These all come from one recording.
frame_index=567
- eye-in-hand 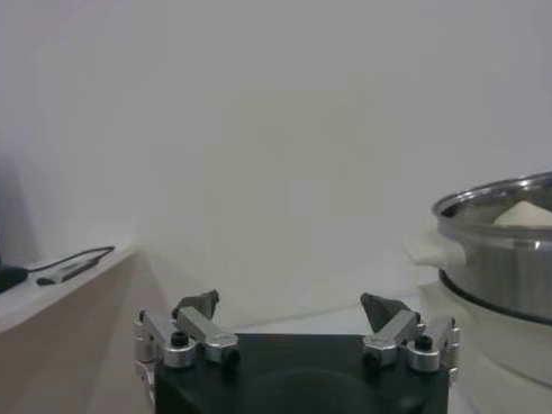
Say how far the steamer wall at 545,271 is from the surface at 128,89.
In the real scene, the steamer wall at 545,271 and the surface at 128,89 are separated by 0.705m, point to point.
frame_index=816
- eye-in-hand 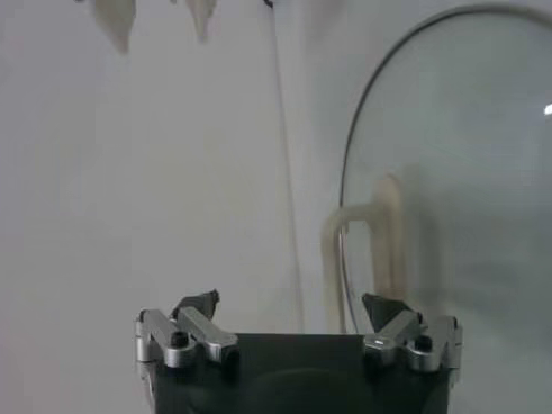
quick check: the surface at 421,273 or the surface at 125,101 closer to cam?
Between the surface at 421,273 and the surface at 125,101, the one more in the foreground is the surface at 421,273.
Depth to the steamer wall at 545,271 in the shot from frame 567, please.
The steamer wall at 545,271 in the shot from frame 567 appears at a camera distance of 0.263m.
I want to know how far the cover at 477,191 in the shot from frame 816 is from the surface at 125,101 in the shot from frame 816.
The straight-line distance between the cover at 477,191 in the shot from frame 816 and the surface at 125,101 in the shot from frame 816 is 0.517m.
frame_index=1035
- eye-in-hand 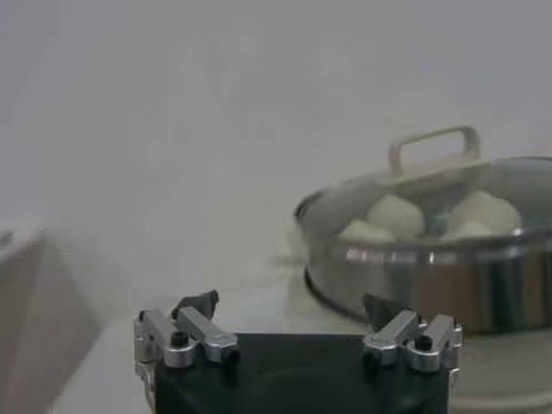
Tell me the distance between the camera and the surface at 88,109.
From the viewpoint of this photo, the surface at 88,109 is 0.675m away.
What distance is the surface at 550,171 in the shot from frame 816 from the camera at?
The surface at 550,171 in the shot from frame 816 is at a depth of 0.160m.
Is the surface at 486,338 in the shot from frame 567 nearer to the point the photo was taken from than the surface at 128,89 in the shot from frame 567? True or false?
true
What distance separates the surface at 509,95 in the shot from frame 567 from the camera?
The photo places the surface at 509,95 in the shot from frame 567 at a depth of 0.665m.
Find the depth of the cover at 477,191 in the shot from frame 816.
Measured from the camera, the cover at 477,191 in the shot from frame 816 is 0.202m away.
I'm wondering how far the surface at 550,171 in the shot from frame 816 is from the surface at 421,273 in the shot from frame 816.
As the crow flies, the surface at 421,273 in the shot from frame 816 to the surface at 550,171 in the shot from frame 816 is 0.130m.
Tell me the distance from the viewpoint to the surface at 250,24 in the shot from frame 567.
The camera is separated from the surface at 250,24 in the shot from frame 567 by 0.679m.
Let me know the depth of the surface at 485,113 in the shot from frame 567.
The surface at 485,113 in the shot from frame 567 appears at a camera distance of 0.671m.
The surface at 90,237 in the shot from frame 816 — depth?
From where the picture was taken, the surface at 90,237 in the shot from frame 816 is about 0.547m away.
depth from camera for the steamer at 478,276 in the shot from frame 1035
The steamer at 478,276 in the shot from frame 1035 lies at roughly 0.254m from the camera.
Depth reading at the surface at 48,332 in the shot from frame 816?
From the lens, the surface at 48,332 in the shot from frame 816 is about 0.534m away.
